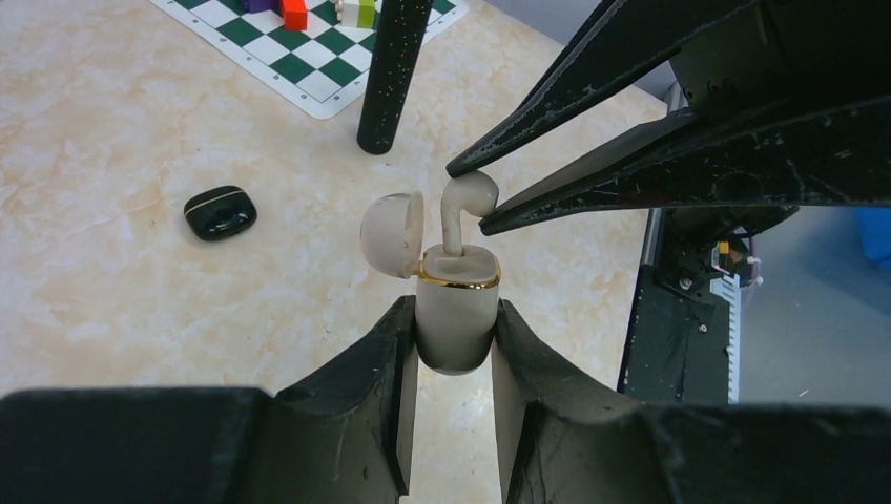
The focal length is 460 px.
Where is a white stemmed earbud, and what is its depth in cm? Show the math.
Pixel: (472, 189)
Edges: (443, 234), (485, 175)
Size in the image = sqrt((485 - 443)^2 + (234 - 175)^2) = 72 px
Physical size: about 2.3 cm
Distance = focal length * physical size / size in the image = 460 * 2.3 / 72 = 14.7 cm
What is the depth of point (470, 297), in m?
0.111
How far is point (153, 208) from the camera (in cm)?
38.5
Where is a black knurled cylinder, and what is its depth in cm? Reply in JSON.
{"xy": [400, 23], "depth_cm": 35.8}
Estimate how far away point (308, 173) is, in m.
0.449
